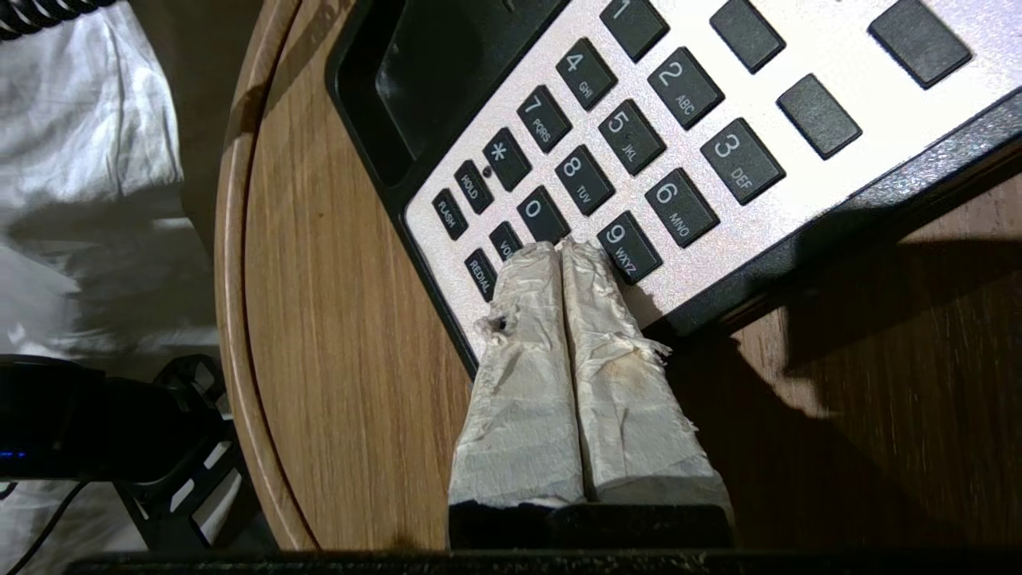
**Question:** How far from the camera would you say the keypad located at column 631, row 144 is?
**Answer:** Around 12.1 cm.

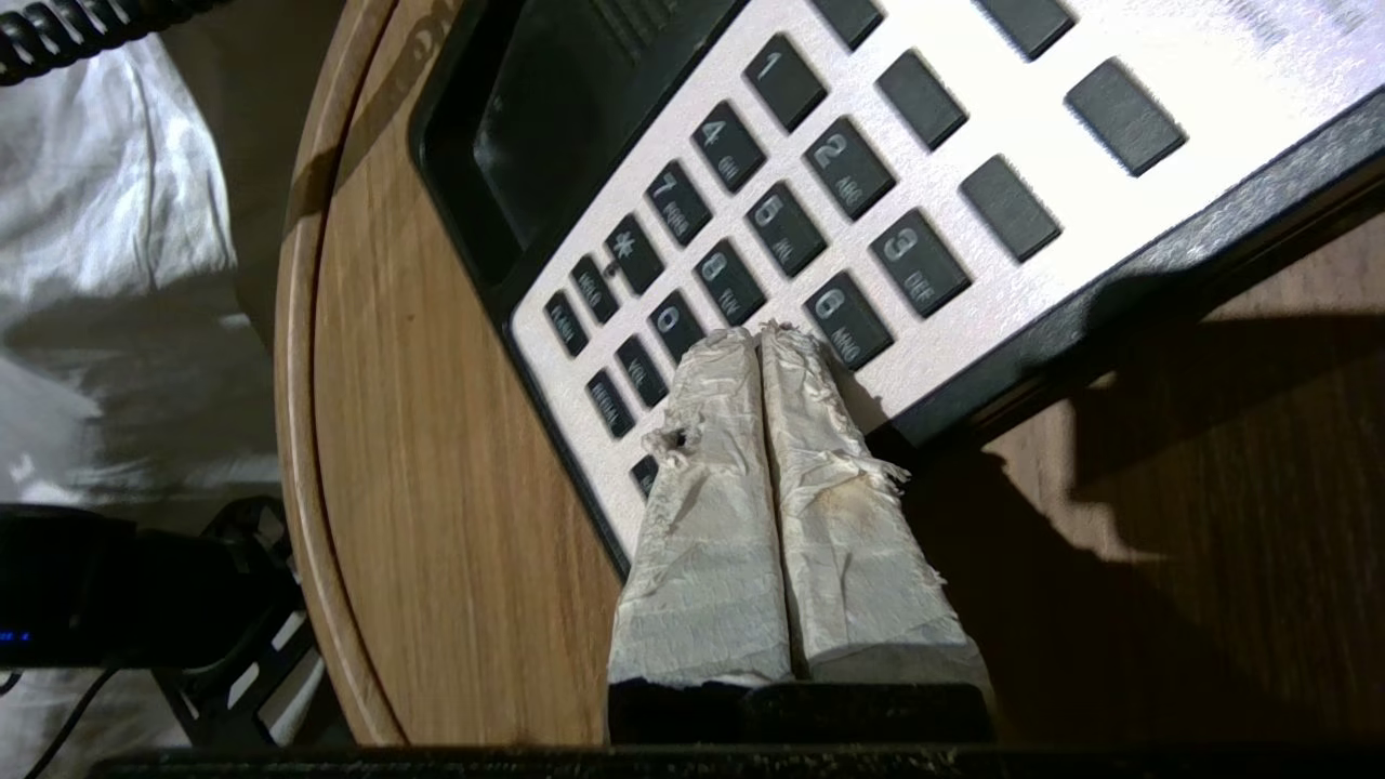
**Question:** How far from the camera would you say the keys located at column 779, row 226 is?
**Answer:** Around 13.2 cm.

